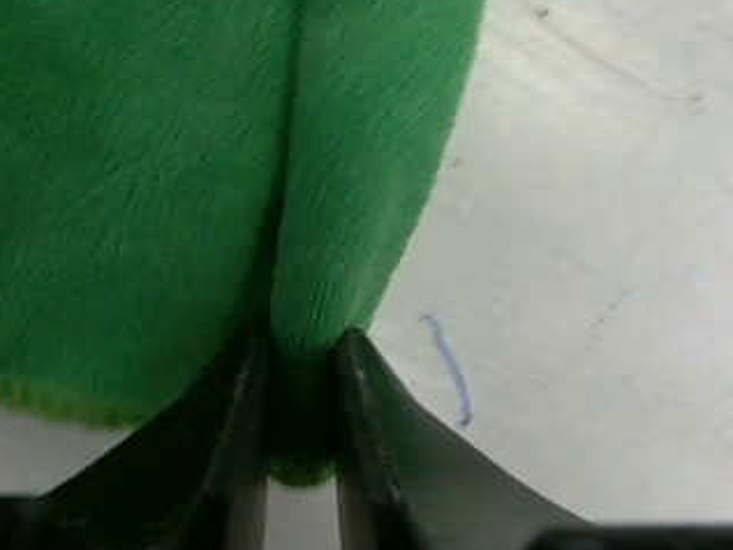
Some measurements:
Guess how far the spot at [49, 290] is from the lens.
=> 0.154m
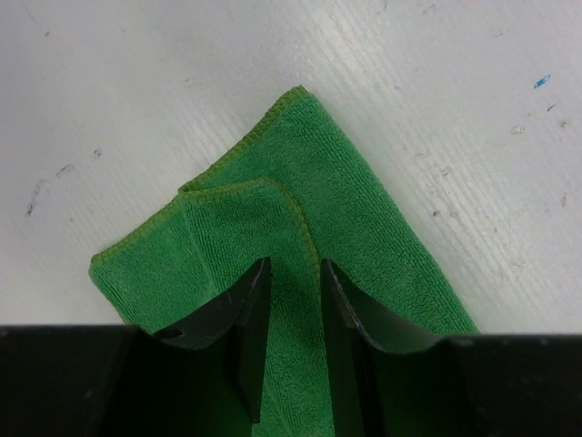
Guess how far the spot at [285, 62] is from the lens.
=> 0.154m
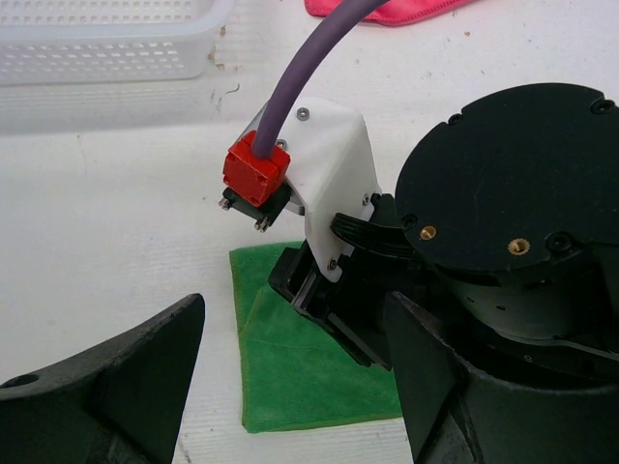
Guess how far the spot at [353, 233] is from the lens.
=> 0.165m
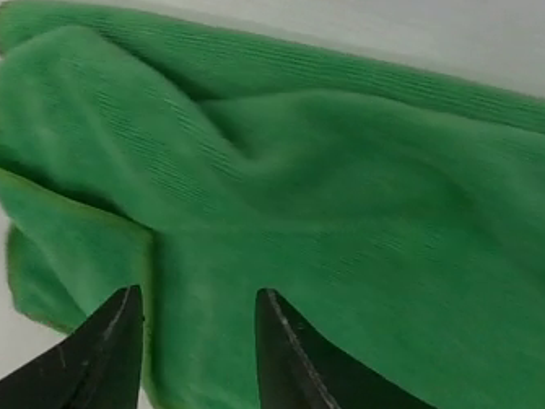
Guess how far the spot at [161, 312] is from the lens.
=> 0.242m
